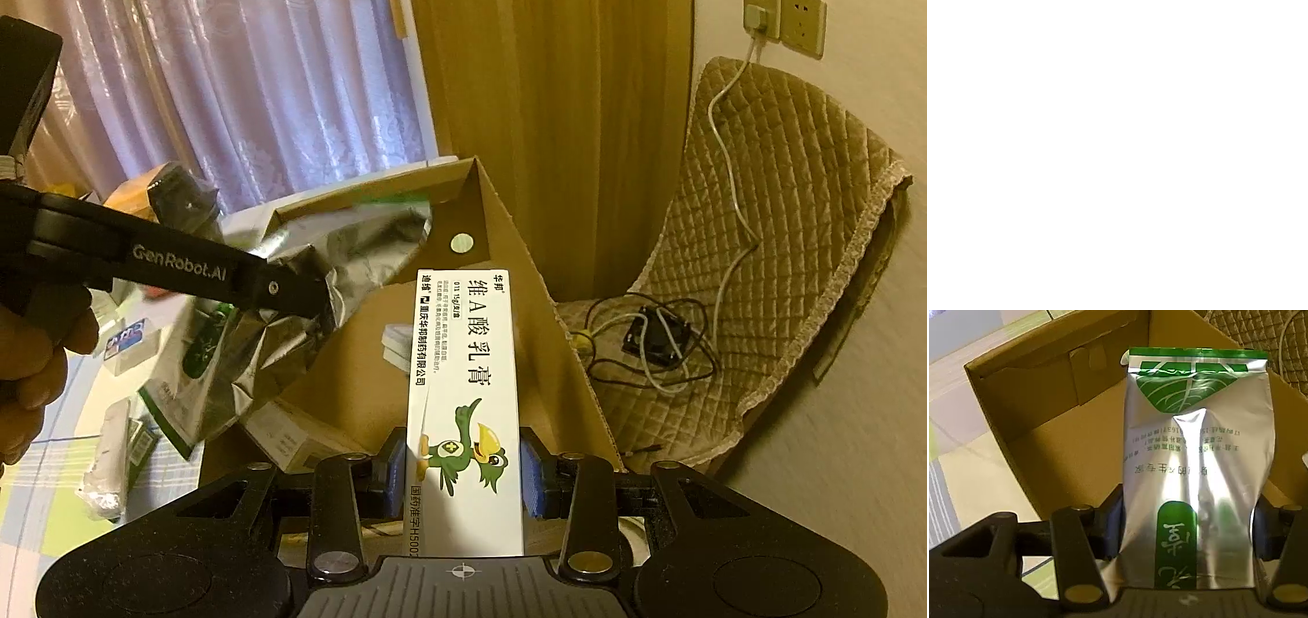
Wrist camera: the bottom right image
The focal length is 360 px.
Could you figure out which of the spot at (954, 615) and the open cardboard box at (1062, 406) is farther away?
the open cardboard box at (1062, 406)
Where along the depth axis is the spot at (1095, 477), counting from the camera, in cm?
around 37.5 cm
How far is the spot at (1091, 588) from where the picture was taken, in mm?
around 69 mm
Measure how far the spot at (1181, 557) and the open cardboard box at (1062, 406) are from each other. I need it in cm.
around 30.8 cm
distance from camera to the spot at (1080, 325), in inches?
around 12.7 in
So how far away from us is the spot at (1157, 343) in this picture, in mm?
around 394 mm
